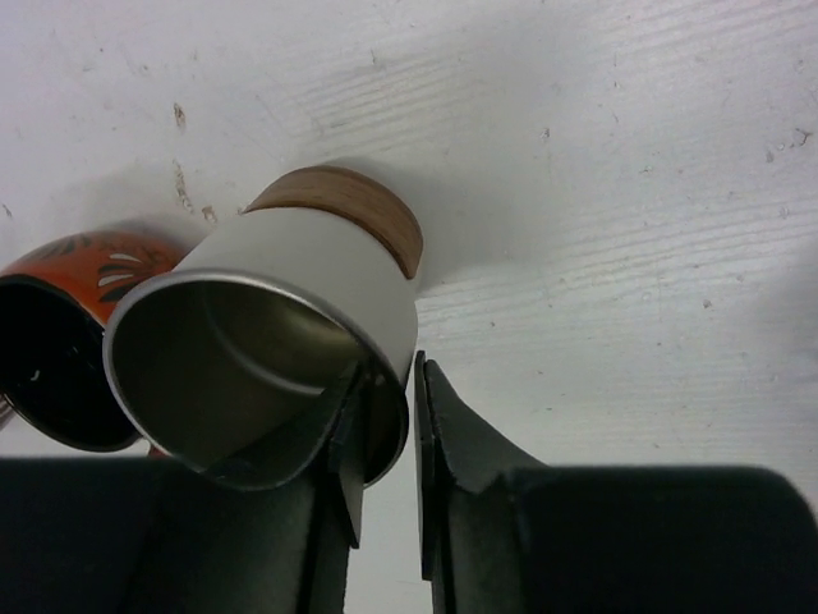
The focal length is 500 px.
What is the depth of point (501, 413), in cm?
21.3
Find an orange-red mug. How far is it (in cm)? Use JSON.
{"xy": [60, 293], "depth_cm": 16.1}
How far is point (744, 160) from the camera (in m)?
0.153
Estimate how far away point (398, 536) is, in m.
0.260
